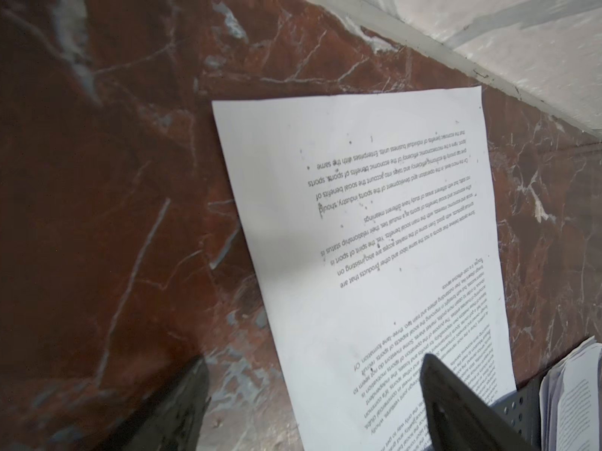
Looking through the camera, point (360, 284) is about 13.5cm away.
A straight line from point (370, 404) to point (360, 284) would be 6.4cm long.
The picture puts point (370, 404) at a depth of 13.9cm.
